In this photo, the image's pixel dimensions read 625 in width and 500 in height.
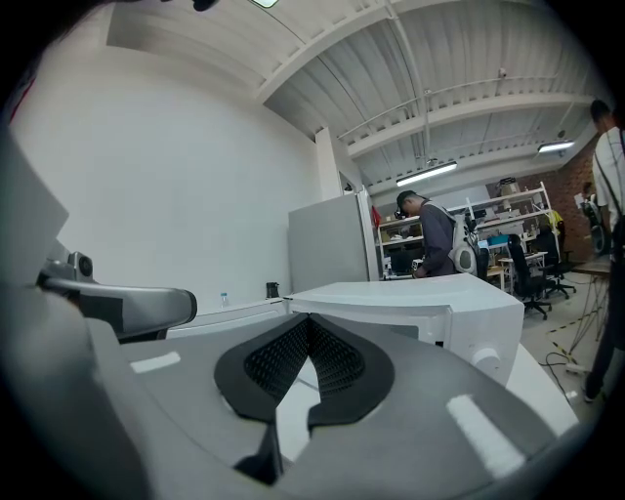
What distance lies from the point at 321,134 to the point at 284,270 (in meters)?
1.846

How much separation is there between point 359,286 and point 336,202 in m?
0.574

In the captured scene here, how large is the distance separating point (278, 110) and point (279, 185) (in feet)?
3.748

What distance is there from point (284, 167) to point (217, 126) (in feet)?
2.100

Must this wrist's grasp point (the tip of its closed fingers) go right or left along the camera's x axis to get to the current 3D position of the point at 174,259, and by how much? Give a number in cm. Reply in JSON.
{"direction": "left", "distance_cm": 63.7}

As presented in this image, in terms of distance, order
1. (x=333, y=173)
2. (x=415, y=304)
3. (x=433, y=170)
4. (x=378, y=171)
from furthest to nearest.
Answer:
(x=378, y=171), (x=433, y=170), (x=333, y=173), (x=415, y=304)

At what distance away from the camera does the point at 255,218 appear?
0.929 m

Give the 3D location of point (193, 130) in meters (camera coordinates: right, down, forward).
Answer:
(-0.747, -0.734, 0.633)

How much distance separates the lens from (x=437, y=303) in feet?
0.537

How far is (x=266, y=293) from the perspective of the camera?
89.0cm

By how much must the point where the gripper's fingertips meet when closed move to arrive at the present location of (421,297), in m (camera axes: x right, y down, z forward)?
(0.189, 0.032, 0.101)

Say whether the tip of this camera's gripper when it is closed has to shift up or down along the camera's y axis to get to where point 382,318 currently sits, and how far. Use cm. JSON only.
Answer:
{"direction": "down", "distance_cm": 6.2}

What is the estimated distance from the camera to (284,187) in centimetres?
118.0

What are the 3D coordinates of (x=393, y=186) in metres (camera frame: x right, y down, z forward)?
(1.834, -1.378, 2.983)

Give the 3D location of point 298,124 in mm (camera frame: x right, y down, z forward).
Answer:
(-183, -1605, 1614)

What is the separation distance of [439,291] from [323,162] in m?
1.812

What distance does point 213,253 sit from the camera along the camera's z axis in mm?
693

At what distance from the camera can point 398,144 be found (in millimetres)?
1921

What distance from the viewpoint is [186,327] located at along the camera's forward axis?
18.9 centimetres

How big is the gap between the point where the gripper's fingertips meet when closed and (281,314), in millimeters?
258

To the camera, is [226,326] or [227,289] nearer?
[226,326]

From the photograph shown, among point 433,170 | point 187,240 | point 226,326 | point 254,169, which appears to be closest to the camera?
point 226,326

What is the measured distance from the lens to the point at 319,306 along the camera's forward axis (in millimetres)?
291

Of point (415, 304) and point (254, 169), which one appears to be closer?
point (415, 304)

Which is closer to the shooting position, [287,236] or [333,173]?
[287,236]

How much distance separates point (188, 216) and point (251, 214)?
0.378m

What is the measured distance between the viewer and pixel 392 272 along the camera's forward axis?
9.152 ft
